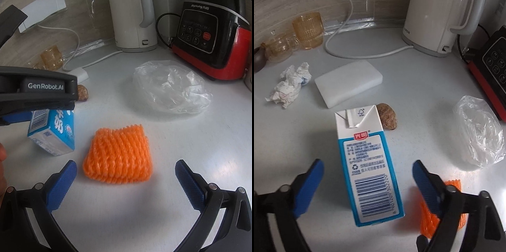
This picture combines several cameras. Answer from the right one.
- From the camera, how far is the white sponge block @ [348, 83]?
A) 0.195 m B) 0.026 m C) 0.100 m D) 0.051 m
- A)
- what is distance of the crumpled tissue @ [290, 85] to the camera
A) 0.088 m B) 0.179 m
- B)
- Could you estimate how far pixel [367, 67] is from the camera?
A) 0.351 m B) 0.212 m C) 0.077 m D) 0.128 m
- B)
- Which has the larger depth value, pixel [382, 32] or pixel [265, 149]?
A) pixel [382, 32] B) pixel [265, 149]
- A)
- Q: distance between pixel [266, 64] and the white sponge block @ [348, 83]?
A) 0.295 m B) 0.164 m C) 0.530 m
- A)
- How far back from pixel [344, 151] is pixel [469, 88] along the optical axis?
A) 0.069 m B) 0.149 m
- B)
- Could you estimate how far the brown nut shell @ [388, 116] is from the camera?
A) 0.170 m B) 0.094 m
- A)
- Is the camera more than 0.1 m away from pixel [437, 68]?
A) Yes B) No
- A)
